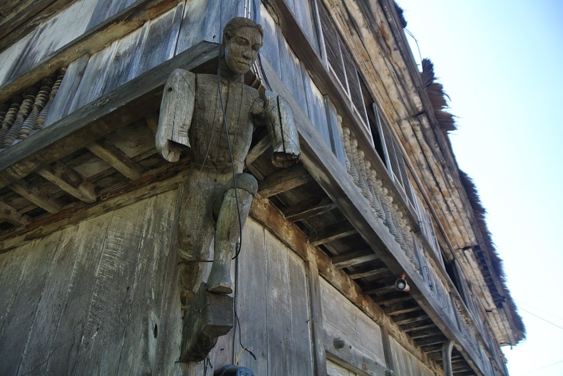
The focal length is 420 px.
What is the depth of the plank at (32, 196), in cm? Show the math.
Edges: (14, 182), (60, 210)
Physical span: about 35.2 cm
Span in the image = sqrt((60 - 14)^2 + (210 - 182)^2) = 54 px
Distance = focal length * physical span / span in the image = 420 * 35.2 / 54 = 273.8 cm
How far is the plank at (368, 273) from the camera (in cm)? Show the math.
Edges: (350, 277), (388, 269)
Physical span: about 36.5 cm
Span in the image = sqrt((388 - 350)^2 + (277 - 269)^2) = 39 px
Distance = focal length * physical span / span in the image = 420 * 36.5 / 39 = 393.1 cm
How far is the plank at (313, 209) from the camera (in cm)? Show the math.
Edges: (284, 216), (333, 202)
Physical span: about 35.9 cm
Span in the image = sqrt((333 - 284)^2 + (216 - 202)^2) = 51 px
Distance = focal length * physical span / span in the image = 420 * 35.9 / 51 = 295.6 cm
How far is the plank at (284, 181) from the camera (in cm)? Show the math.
Edges: (257, 192), (309, 173)
Physical span: about 36.1 cm
Span in the image = sqrt((309 - 257)^2 + (192 - 173)^2) = 55 px
Distance = focal length * physical span / span in the image = 420 * 36.1 / 55 = 275.7 cm
